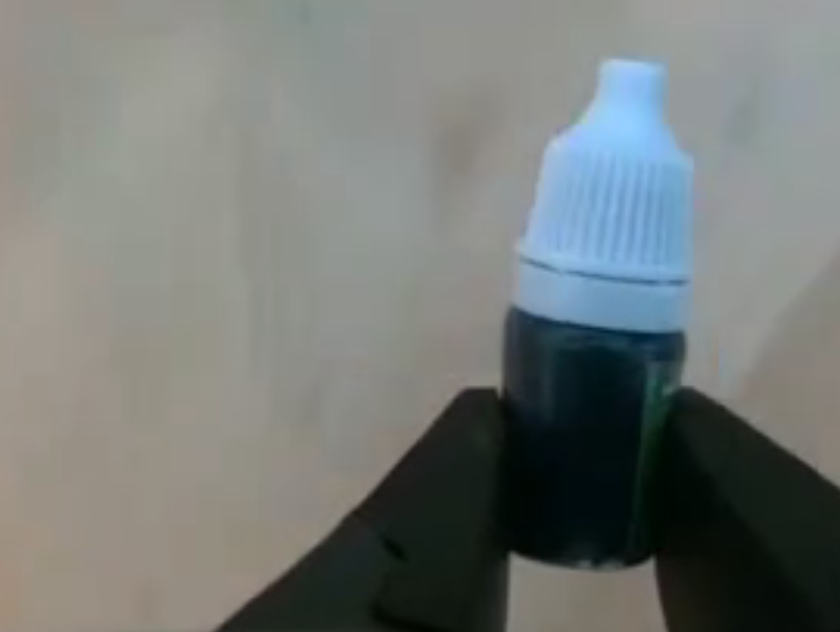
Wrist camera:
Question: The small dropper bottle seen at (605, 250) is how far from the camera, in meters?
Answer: Close to 0.094 meters.

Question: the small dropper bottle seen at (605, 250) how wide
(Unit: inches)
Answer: About 0.6 inches across.

